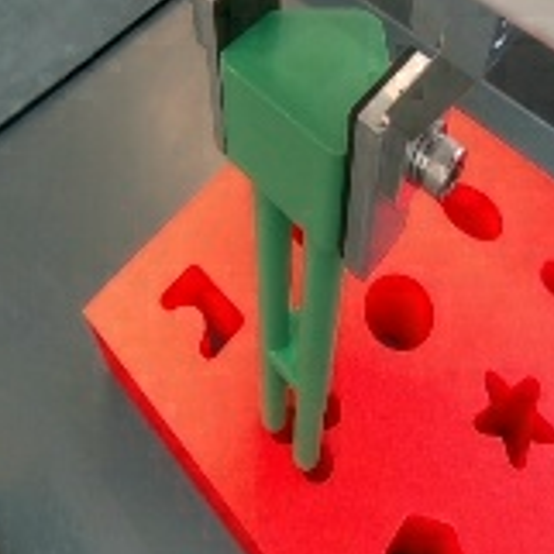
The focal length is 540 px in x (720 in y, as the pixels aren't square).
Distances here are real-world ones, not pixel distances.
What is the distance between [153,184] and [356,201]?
287 millimetres

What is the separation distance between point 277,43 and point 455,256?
0.620ft

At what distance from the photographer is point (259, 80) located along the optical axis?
0.403 feet

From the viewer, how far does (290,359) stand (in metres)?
0.197

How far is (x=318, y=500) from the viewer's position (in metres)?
0.233

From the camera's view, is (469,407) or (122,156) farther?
(122,156)

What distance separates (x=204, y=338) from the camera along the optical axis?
0.899 ft

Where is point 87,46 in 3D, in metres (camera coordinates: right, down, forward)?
(-0.153, -0.140, 0.435)

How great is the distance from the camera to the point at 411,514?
22.9cm

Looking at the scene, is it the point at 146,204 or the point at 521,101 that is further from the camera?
the point at 521,101

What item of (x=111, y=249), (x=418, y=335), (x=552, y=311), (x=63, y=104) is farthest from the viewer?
(x=63, y=104)

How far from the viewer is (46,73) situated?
0.420 m

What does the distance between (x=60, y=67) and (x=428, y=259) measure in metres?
0.311

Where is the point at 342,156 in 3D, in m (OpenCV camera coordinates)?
(0.014, -0.019, 0.113)

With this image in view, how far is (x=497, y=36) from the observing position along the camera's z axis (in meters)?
0.088

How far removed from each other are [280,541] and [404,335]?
12.5 centimetres

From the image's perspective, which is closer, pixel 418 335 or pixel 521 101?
pixel 418 335

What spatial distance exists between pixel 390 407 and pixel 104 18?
341 mm

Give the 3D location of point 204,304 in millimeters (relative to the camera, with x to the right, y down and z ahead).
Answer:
(-41, 12, 303)

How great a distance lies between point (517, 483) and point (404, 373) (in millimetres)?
61

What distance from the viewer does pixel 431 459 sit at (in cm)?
24.0

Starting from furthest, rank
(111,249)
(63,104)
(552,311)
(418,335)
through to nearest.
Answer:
(63,104)
(111,249)
(418,335)
(552,311)

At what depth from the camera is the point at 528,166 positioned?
0.315 metres
